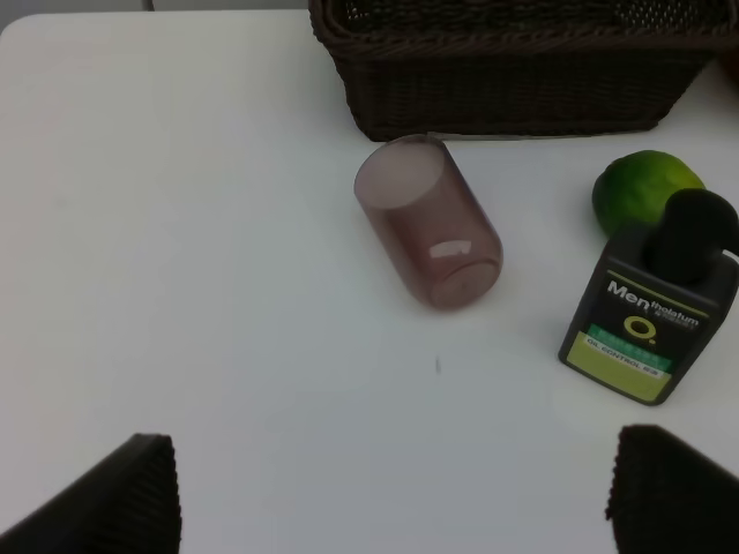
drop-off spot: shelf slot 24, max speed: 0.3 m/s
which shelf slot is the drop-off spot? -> Shelf slot 24
Estimate depth: the cup at (430,221). (Unit: meters) Reply in plain English. -> The distance from the camera to the cup at (430,221) is 0.409 m.
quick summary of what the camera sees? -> A white tabletop with a dark woven basket at the back, a brownish-mauve cylinder lying on its side, a round green item and a black-capped Mentholatum bottle, with dark gripper tips at the bottom corners.
What's the depth of the green fruit at (646,191) in this frame? (Unit: meters) Reply in plain English. -> The green fruit at (646,191) lies at roughly 0.439 m from the camera.
The point at (341,242) or the dark green bottle at (657,312), farther from camera? Reply in plain English. -> Comparing the point at (341,242) with the dark green bottle at (657,312), the object at greater depth is the point at (341,242).
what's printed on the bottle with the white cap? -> The bottle's cap is black, not white, and its label reads Mentholatum, with OIL CONTROL lower down.
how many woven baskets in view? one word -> One
